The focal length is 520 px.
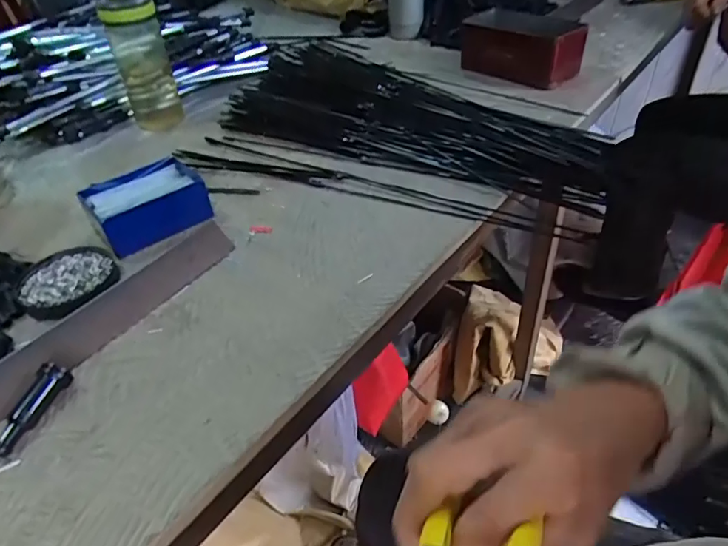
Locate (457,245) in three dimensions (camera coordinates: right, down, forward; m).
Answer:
(0.089, -0.027, 0.494)

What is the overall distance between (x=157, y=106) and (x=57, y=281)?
41.3 cm

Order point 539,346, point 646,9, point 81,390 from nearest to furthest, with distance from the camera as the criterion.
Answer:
1. point 81,390
2. point 646,9
3. point 539,346

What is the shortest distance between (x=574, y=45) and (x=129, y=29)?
614 millimetres

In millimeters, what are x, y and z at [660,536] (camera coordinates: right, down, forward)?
(263, 234, 458)

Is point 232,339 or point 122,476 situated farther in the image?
point 232,339

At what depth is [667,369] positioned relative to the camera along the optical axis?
11.39 inches

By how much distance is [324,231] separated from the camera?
0.539 metres

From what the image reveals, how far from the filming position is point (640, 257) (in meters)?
1.121

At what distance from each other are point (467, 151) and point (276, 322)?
313mm

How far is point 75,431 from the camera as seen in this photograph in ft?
1.190

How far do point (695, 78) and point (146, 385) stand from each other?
1.576m

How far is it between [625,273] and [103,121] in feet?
3.536

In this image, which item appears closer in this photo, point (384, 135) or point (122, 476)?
point (122, 476)

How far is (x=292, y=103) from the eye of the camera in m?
0.749

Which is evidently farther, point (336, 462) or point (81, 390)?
point (336, 462)

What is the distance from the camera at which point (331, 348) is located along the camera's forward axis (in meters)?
0.407

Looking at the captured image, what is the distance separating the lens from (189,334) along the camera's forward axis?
16.99 inches

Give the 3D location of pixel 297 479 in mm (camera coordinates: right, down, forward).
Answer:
(-136, 425, 1062)

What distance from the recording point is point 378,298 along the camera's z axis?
443 millimetres

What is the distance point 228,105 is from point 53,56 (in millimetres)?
277

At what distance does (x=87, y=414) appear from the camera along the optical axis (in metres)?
0.374

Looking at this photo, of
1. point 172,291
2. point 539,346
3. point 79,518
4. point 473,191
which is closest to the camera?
point 79,518
